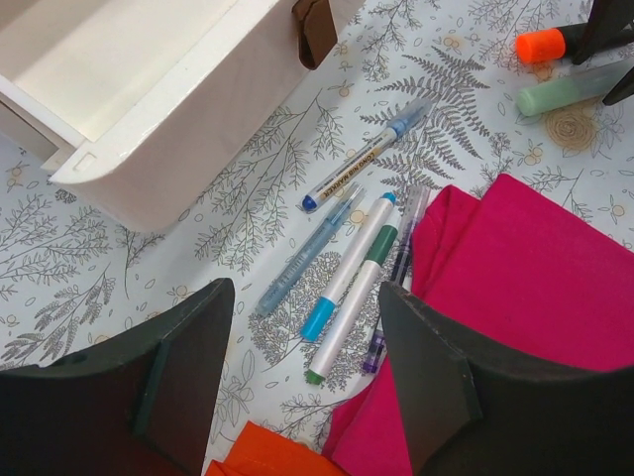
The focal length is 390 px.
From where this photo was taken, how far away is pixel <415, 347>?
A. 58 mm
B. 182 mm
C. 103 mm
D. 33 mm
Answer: C
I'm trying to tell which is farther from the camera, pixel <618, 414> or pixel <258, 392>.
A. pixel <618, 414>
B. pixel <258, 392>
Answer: B
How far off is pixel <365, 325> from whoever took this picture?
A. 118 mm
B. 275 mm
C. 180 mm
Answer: B
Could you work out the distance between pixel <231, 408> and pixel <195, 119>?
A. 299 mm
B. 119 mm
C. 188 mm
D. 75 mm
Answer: C
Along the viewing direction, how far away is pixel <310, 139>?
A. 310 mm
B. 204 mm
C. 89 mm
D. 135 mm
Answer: A
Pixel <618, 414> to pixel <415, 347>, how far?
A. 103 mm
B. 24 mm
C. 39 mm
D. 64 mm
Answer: D
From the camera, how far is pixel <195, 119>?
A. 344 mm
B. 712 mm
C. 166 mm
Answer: C
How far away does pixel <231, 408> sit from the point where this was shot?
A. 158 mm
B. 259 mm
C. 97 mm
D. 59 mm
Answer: B
